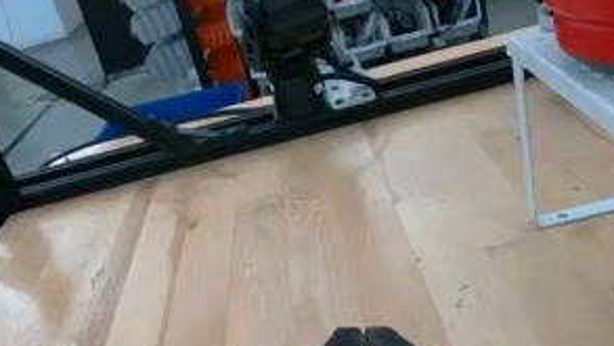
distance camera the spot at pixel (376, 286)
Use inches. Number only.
18.4

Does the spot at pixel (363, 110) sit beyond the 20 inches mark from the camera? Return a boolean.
true

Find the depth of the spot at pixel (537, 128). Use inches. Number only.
24.9

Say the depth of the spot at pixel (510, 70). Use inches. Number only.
29.9

